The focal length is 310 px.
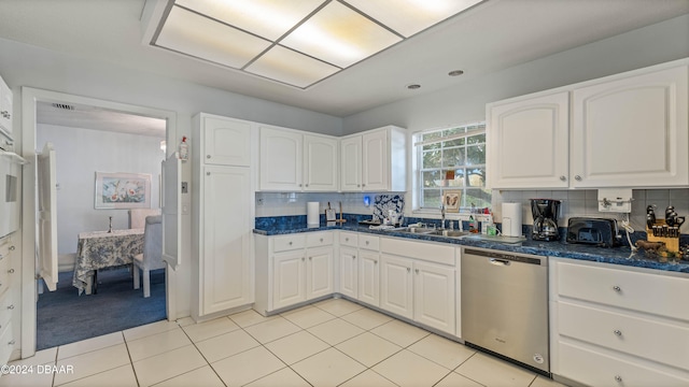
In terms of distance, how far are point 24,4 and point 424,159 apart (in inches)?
143

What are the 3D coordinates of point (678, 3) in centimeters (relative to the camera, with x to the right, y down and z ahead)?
(216, -123, 201)

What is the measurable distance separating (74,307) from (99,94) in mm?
2476

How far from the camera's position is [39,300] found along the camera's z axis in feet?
12.4

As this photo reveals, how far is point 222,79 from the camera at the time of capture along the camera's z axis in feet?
10.7

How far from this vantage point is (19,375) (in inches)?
86.8

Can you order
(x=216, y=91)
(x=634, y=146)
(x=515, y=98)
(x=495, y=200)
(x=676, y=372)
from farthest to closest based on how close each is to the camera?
(x=216, y=91), (x=495, y=200), (x=515, y=98), (x=634, y=146), (x=676, y=372)

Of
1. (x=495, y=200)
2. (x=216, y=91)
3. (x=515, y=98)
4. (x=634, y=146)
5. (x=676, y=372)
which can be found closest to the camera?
(x=676, y=372)

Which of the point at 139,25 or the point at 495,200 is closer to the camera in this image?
the point at 139,25

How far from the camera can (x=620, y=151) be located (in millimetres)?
2086

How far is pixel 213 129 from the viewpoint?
320 cm

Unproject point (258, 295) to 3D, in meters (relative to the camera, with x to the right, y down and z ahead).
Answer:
(-0.94, 1.12, 3.40)

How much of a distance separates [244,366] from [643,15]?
3.77 m

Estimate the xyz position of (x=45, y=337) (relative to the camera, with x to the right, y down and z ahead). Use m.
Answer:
(-2.71, 1.30, 2.81)

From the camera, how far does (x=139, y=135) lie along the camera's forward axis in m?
6.07

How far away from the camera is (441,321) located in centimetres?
274

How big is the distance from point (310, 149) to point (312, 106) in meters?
0.71

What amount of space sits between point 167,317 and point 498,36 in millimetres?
4007

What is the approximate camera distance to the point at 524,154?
252 centimetres

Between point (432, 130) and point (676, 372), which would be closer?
point (676, 372)

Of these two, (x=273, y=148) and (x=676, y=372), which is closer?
(x=676, y=372)

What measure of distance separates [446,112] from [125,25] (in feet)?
9.80

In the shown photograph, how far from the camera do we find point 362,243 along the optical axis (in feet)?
11.5
